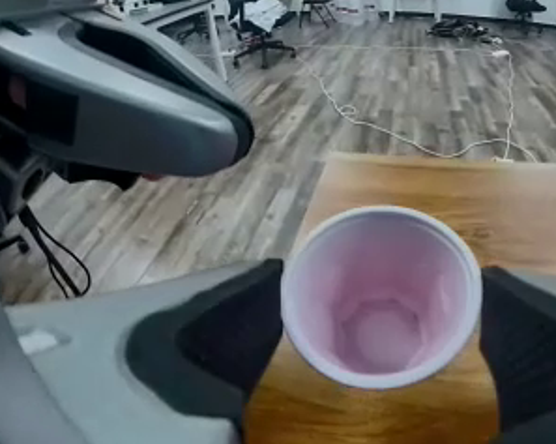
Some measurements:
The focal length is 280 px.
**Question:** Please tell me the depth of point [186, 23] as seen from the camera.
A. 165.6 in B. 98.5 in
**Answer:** A

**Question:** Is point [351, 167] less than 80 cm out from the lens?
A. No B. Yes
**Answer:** B

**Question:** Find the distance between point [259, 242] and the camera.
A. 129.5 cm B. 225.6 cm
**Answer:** A

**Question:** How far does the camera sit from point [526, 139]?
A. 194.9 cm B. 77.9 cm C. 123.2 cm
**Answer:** C

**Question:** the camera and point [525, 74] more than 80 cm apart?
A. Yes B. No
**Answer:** A

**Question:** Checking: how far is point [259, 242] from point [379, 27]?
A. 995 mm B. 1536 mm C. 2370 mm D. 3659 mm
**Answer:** D

